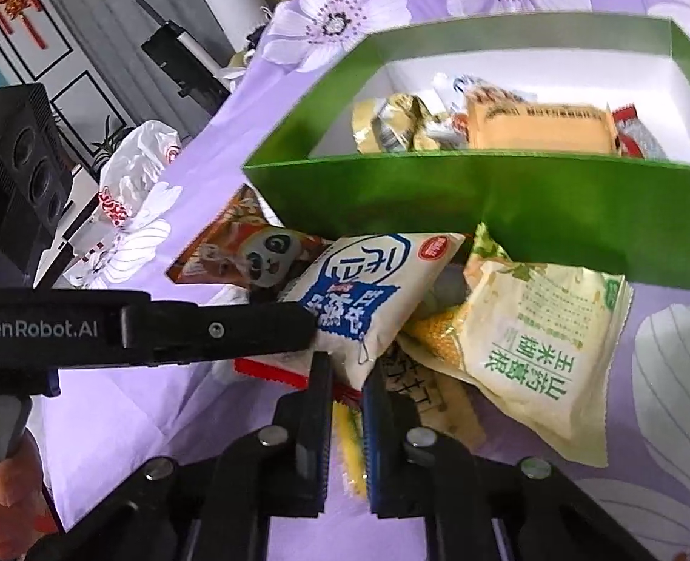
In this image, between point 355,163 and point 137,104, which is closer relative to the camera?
point 355,163

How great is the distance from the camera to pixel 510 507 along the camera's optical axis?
2.47 inches

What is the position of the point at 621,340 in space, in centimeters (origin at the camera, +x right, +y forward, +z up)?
(11.9, 12.7, -2.7)

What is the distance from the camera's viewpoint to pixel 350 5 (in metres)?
0.48

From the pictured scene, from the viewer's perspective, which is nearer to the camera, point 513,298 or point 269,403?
point 513,298

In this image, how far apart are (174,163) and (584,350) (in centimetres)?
49.7

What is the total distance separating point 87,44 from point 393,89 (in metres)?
2.29

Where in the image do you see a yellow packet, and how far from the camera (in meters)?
[350, 447], 0.134 meters

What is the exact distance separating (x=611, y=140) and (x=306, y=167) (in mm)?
160

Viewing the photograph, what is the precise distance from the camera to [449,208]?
0.16 meters

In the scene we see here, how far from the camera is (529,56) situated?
0.24m

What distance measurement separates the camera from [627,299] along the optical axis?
0.421ft

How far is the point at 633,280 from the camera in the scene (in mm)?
136

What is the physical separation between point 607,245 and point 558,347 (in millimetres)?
52

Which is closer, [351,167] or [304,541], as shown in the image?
[304,541]

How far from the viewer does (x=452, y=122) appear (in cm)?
19.9

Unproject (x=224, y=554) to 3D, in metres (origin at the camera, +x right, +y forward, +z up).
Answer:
(-0.019, 0.046, -0.044)

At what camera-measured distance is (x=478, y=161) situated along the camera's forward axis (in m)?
0.13
